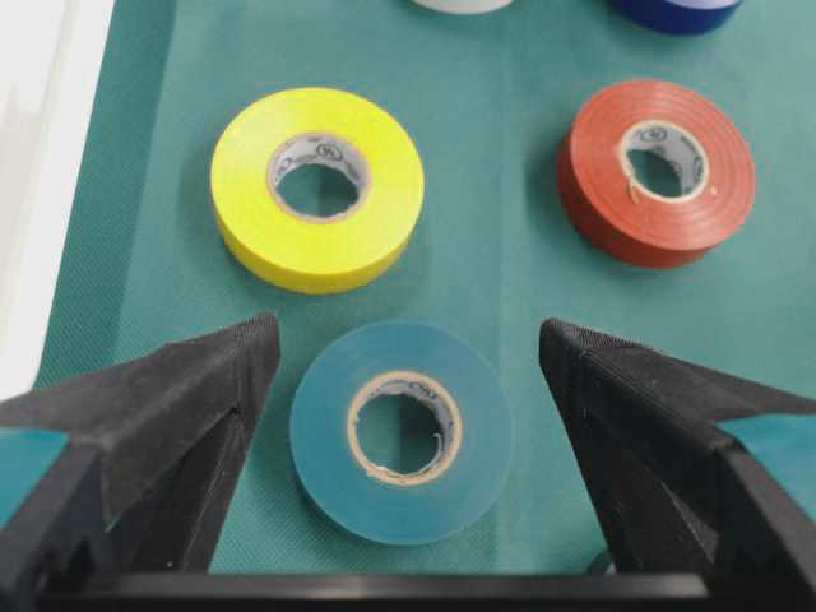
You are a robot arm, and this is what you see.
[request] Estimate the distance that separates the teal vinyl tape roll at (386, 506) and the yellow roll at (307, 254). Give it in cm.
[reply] 8.6
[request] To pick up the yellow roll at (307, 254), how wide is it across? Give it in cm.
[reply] 7.3
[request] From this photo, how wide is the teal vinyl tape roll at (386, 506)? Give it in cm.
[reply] 7.0
